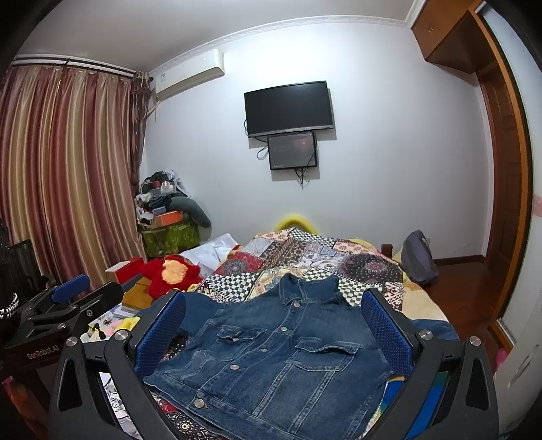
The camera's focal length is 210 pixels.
> Where along the depth axis is the television at (289, 108), counting from the camera? Use a full sentence.
The distance between the lens and the television at (289, 108) is 1.57m.
> Estimate depth: the spot at (230, 320). Use a full sentence.
The estimated depth of the spot at (230, 320) from the camera is 0.56m.
> How far does the camera sit from the small screen at (292, 151)? Answer in a sentence.
The distance from the camera to the small screen at (292, 151) comes out to 1.65m.
> Please give distance of the spot at (378, 168) from the small screen at (292, 151). Use a full sentence.
A straight line from the spot at (378, 168) to the small screen at (292, 151) would be 0.76m long.
> Looking at this photo, what's the depth of the spot at (365, 135)? Tell me briefly.
The spot at (365, 135) appears at a camera distance of 1.53m.
> Tell me how far into the scene the spot at (384, 146) sits, measured from the camera. Use a full sentence.
Looking through the camera, the spot at (384, 146) is about 1.50m away.
> Check which of the spot at (171, 124) and the spot at (378, 168) is farther from the camera. Use a full sentence.
Of the spot at (171, 124) and the spot at (378, 168), the one farther from the camera is the spot at (171, 124).
